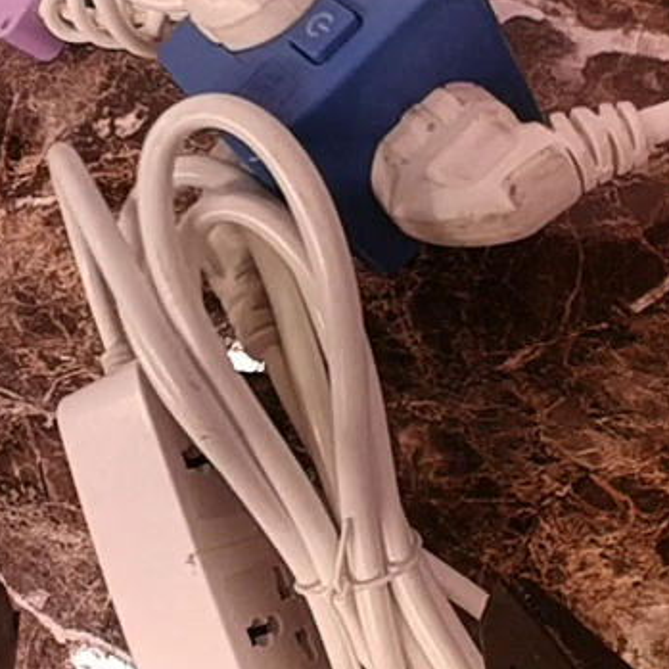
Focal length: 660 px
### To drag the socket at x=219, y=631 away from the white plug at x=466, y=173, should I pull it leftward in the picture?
Yes.

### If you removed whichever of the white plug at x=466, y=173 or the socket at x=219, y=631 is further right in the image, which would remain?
The socket.

